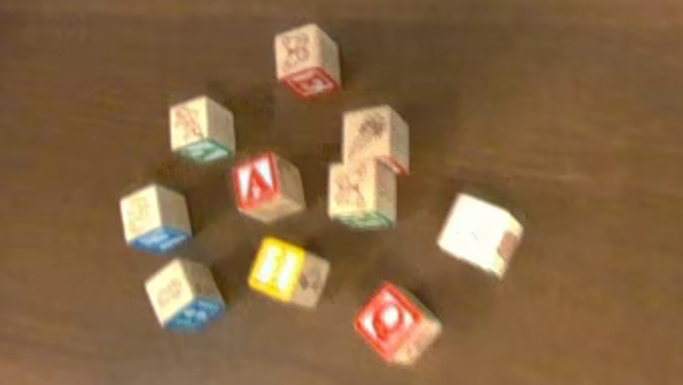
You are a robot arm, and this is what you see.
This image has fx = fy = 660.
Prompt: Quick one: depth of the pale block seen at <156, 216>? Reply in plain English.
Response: About 0.412 m.

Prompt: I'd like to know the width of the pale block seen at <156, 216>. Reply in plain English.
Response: It's about 0.039 m across.

